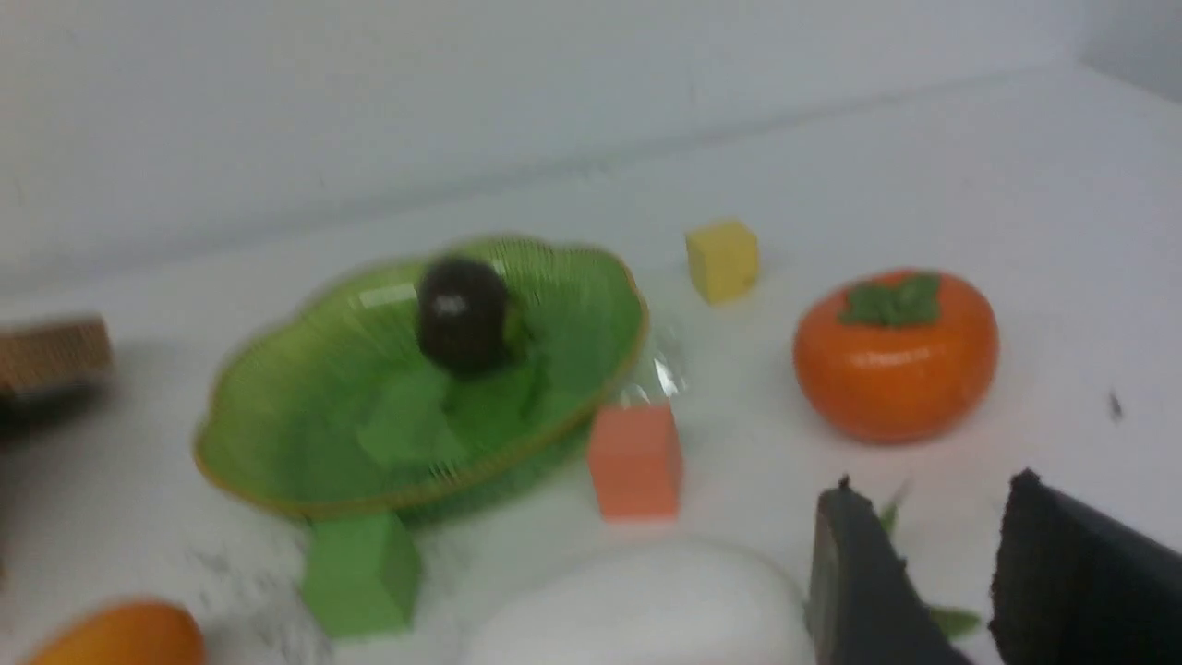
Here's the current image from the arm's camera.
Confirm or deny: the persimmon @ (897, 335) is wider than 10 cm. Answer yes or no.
no

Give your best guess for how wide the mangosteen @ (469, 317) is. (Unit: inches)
2.2 in

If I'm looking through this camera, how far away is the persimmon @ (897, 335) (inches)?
13.9 in

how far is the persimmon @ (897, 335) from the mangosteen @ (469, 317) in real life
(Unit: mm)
230 mm

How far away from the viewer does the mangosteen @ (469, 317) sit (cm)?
46.9 cm

